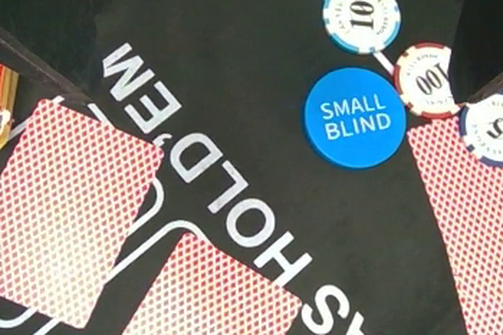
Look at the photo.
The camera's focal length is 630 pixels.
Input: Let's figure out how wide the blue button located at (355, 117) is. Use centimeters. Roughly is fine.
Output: 5
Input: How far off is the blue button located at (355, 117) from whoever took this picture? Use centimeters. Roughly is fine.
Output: 30
